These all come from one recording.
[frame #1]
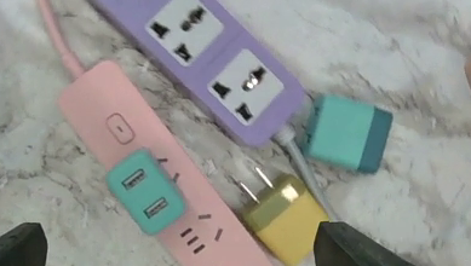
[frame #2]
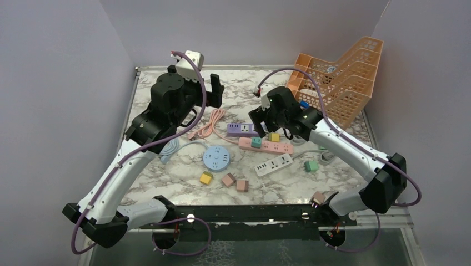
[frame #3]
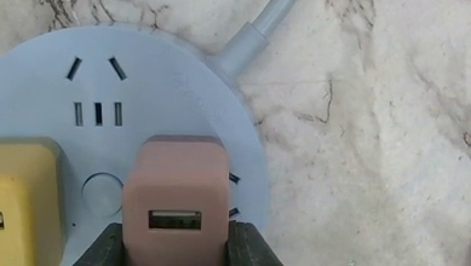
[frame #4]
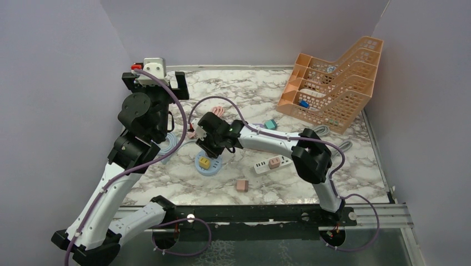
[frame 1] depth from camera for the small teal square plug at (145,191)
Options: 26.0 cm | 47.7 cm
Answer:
26.0 cm
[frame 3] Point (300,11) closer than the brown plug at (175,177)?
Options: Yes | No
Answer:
No
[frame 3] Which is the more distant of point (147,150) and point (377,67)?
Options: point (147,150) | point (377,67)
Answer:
point (377,67)
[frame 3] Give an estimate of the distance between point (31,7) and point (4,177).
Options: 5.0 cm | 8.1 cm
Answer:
8.1 cm
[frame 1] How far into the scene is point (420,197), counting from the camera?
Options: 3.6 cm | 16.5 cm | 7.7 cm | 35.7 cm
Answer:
35.7 cm
